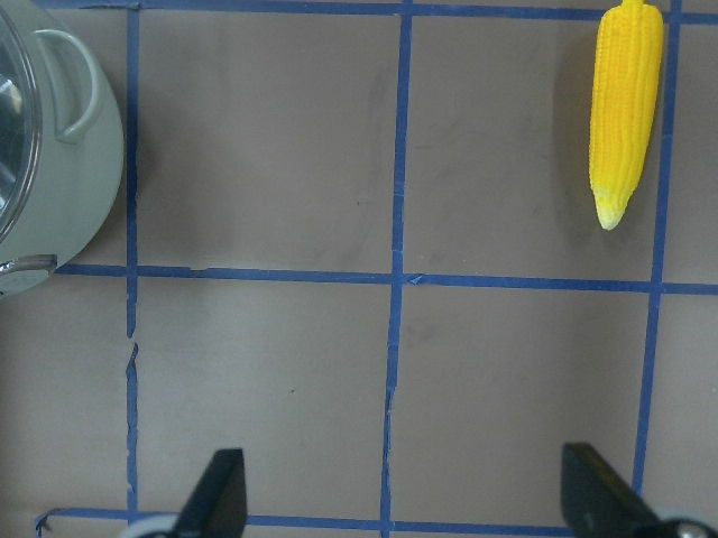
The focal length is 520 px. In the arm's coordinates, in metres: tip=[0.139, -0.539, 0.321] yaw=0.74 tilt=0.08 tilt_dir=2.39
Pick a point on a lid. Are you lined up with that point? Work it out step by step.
Lid: pixel (24, 109)
Spot straight below the gripper: (380, 324)
Error right in the picture ~ -0.230 m
Error up in the picture ~ 0.164 m
Picture right, in the arm's axes = (cos(yaw), sin(yaw)) = (cos(0.74), sin(0.74)) = (0.738, 0.674)
Picture up, in the arm's axes = (-sin(yaw), cos(yaw)) = (-0.674, 0.738)
Move = error right * picture right + error up * picture up = -0.230 * (0.738, 0.674) + 0.164 * (-0.674, 0.738) = (-0.280, -0.034) m
Target = tip + move = (0.139, -0.539) + (-0.280, -0.034) = (-0.141, -0.573) m
Length of the move = sqrt((-0.280)**2 + (-0.034)**2) = 0.282 m
Lined up (within 0.02 m)? 0.282 >= 0.02, so no
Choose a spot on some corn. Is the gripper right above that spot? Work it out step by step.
Corn: pixel (629, 45)
Spot straight below the gripper: (380, 324)
Error right in the picture ~ 0.205 m
Error up in the picture ~ 0.227 m
Picture right, in the arm's axes = (cos(yaw), sin(yaw)) = (cos(0.74), sin(0.74)) = (0.738, 0.674)
Picture up, in the arm's axes = (-sin(yaw), cos(yaw)) = (-0.674, 0.738)
Move = error right * picture right + error up * picture up = 0.205 * (0.738, 0.674) + 0.227 * (-0.674, 0.738) = (-0.002, 0.306) m
Target = tip + move = (0.139, -0.539) + (-0.002, 0.306) = (0.137, -0.233) m
Length of the move = sqrt((-0.002)**2 + 0.306**2) = 0.306 m
Lined up (within 0.02 m)? 0.306 >= 0.02, so no
